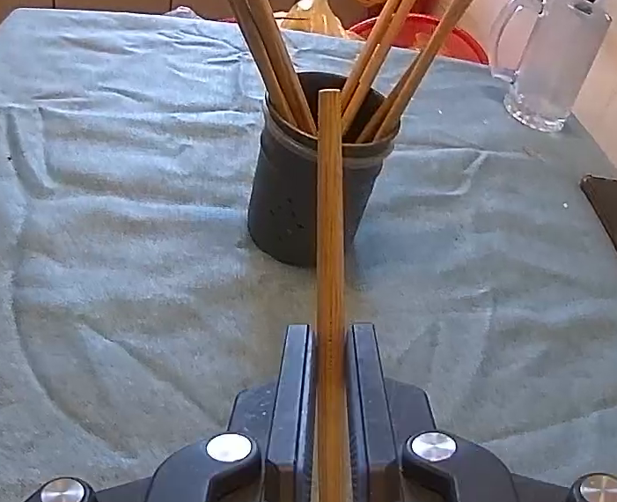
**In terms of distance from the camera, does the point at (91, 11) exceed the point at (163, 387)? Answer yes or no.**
yes

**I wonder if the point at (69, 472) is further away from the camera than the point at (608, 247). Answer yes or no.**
no

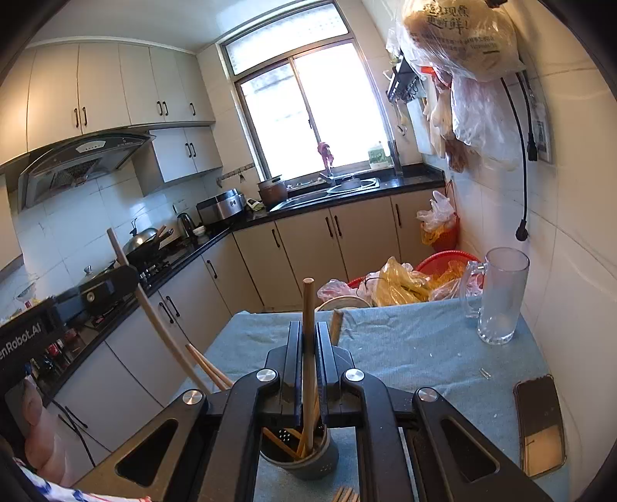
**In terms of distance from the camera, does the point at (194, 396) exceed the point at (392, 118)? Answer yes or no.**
no

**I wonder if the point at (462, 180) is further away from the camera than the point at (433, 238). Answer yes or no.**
no

